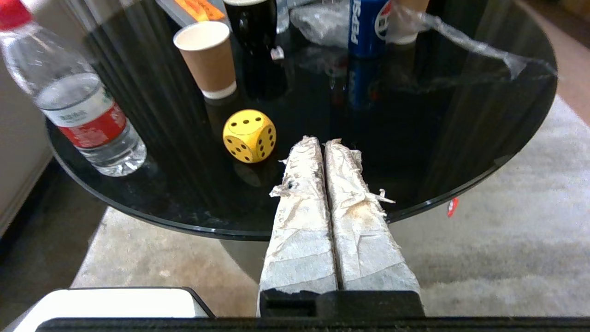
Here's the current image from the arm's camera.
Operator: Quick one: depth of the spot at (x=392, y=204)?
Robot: 32.6 cm
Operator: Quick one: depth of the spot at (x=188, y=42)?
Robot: 42.2 cm
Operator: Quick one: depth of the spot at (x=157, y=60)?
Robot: 57.3 cm
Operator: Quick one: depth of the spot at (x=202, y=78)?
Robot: 44.9 cm
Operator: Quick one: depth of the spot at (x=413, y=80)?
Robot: 46.1 cm
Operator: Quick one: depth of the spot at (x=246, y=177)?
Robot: 36.7 cm
